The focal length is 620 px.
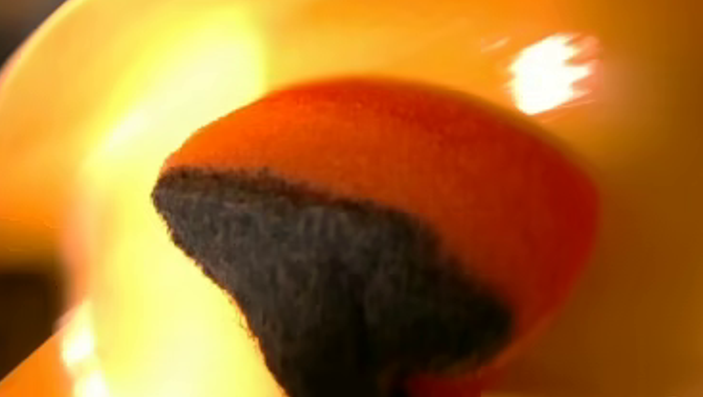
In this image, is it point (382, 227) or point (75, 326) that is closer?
point (382, 227)

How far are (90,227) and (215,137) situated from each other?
41 mm

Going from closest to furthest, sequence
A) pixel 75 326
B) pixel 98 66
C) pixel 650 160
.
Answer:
1. pixel 650 160
2. pixel 98 66
3. pixel 75 326

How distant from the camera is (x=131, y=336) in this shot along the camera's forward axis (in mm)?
132

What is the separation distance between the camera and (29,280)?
0.436ft

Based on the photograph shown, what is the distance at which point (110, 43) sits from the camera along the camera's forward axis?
11.1 centimetres

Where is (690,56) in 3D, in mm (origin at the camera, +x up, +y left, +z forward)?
(18, -44, 80)

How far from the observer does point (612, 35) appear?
0.268 ft

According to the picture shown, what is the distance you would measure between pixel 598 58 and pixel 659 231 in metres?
0.03

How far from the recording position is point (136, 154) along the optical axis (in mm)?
119

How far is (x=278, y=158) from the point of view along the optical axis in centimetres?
10.4

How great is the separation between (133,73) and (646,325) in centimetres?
9.5

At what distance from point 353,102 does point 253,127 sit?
0.02 metres

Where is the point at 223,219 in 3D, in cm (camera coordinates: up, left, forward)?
(-0.4, 2.2, 10.8)

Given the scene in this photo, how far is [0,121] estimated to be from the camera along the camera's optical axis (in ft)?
0.42

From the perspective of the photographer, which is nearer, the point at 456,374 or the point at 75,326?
the point at 456,374

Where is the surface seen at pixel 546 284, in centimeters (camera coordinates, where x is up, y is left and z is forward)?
(-1.3, -3.0, 9.5)

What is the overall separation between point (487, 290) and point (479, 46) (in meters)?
0.04

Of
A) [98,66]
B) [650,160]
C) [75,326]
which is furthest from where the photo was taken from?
[75,326]

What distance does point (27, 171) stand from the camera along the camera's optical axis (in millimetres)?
130

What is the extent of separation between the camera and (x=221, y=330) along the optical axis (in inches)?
4.75

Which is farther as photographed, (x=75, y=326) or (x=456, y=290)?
(x=75, y=326)

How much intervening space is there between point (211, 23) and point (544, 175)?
0.06 metres
